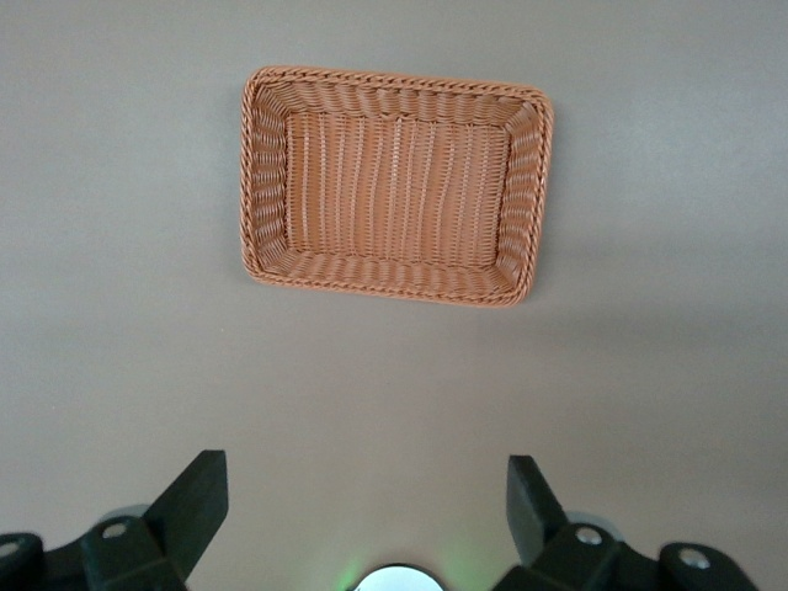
Query: The brown basket length (m)? Number only.
Result: 0.344
Query: Please report the distance between the lens and the brown basket. Use m. Number only.
Result: 0.593
Query: Estimate the brown basket's real width, not how big it looks in the image. Use m. Number only.
Result: 0.244
